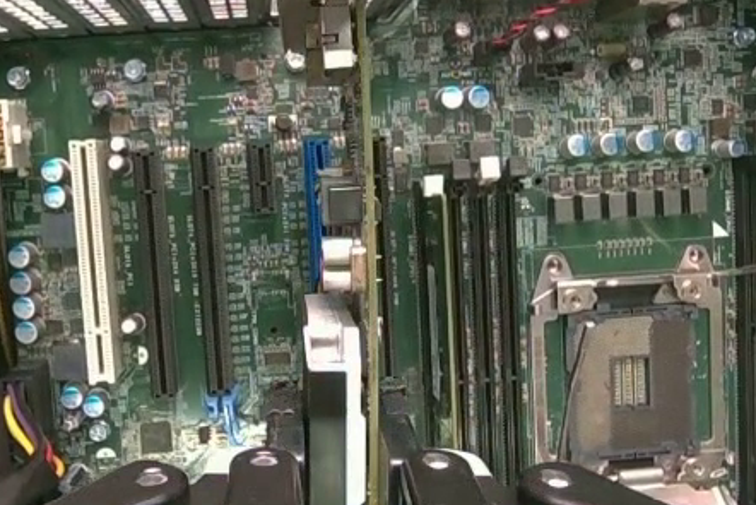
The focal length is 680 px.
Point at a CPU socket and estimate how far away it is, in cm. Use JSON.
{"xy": [631, 379], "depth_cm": 25.9}
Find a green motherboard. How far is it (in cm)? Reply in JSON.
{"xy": [180, 96], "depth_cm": 24.6}
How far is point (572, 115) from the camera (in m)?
0.25
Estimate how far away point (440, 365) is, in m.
0.25
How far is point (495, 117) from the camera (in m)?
0.25
